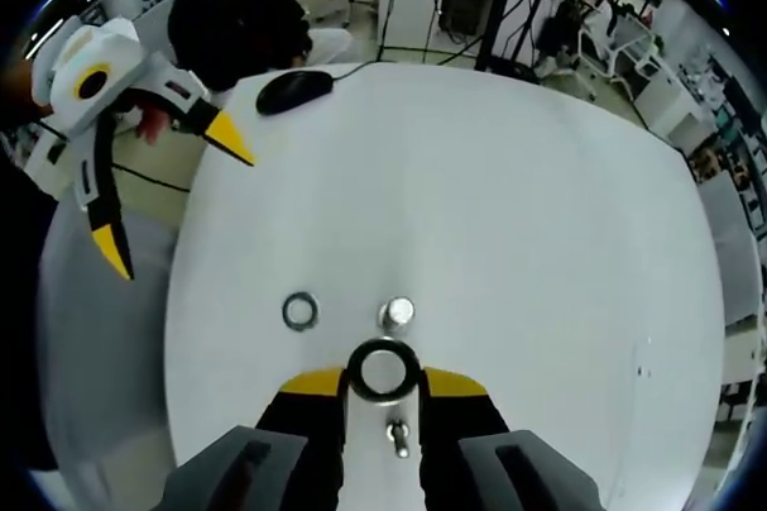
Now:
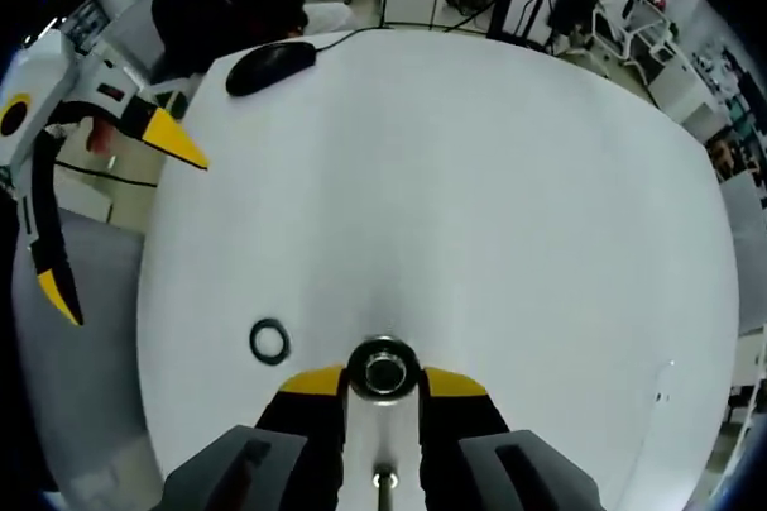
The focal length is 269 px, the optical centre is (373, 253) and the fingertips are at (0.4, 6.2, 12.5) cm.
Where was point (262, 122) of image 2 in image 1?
[285, 140]
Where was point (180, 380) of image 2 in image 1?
[208, 353]
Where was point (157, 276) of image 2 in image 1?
[191, 260]
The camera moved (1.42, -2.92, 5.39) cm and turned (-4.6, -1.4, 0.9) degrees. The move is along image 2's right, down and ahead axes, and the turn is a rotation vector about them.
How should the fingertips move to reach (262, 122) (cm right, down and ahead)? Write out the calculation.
Same point in image 1: (285, 140)
Lens distortion: too large to triangulate
Estimated depth ≈ 22.5 cm
Right of the camera ≈ -10.9 cm
Down from the camera ≈ -12.9 cm
From the fingertips = (right, down, depth) - fingertips = (-10.9, -12.9, 22.5) - (0.4, 6.2, 12.5) = (-11.3, -19.1, 10.0) cm
Between the fingers? no
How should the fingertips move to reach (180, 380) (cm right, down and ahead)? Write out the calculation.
Same point in image 1: (208, 353)
Lens distortion: too large to triangulate
Estimated depth ≈ 17.2 cm
Right of the camera ≈ -17.1 cm
Down from the camera ≈ 11.2 cm
From the fingertips = (right, down, depth) - fingertips = (-17.1, 11.2, 17.2) - (0.4, 6.2, 12.5) = (-17.5, 5.0, 4.7) cm
Between the fingers? no
